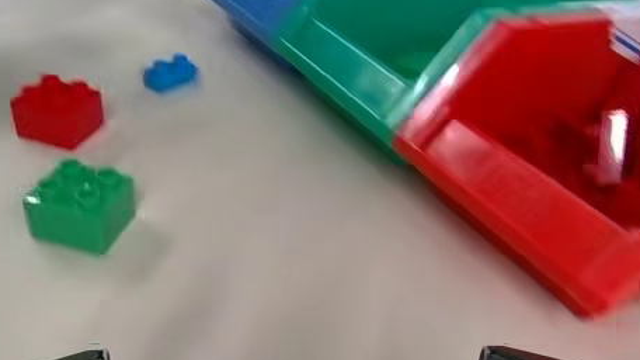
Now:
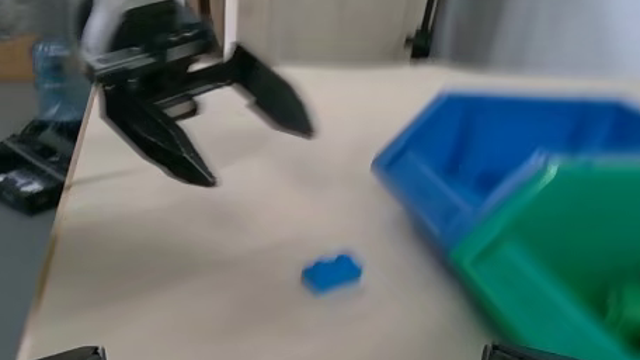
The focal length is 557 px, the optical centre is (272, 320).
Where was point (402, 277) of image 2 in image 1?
[235, 75]
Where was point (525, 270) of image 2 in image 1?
[333, 37]
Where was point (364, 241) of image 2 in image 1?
[196, 50]
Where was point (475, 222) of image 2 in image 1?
[288, 7]
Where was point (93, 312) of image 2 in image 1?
out of view
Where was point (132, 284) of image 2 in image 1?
out of view
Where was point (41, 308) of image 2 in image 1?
out of view
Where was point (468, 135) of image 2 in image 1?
out of view
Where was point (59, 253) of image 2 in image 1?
out of view
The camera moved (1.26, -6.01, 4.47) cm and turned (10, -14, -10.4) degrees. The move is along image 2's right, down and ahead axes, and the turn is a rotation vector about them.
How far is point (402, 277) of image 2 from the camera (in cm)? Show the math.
Same point in image 1: (235, 75)
Lens distortion: small
Without the rotation = (235, 75) rotated by (-10, 14, 10.4) degrees = (405, 189)
Parallax in y = 189 − 277 = -88 px
Pixels from centre = 189 − 320 = -131 px
Depth = (focal length × move down − pixels from centre × move ahead) ÷ parallax = (557 × (-6.01) − (-131) × 4.47) ÷ (-88) = (-3347.57 − (-585.57)) ÷ (-88) = -2762 ÷ (-88) = 31.4 cm
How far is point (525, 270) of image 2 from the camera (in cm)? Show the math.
Same point in image 1: (333, 37)
Lens distortion: small
Without the rotation = (333, 37) rotated by (-10, 14, 10.4) degrees = (510, 163)
Parallax in y = 163 − 270 = -107 px
Pixels from centre = 163 − 320 = -157 px
Depth = (focal length × move down − pixels from centre × move ahead) ÷ parallax = (557 × (-6.01) − (-157) × 4.47) ÷ (-107) = (-3347.57 − (-701.79)) ÷ (-107) = -2645.78 ÷ (-107) = 24.7 cm
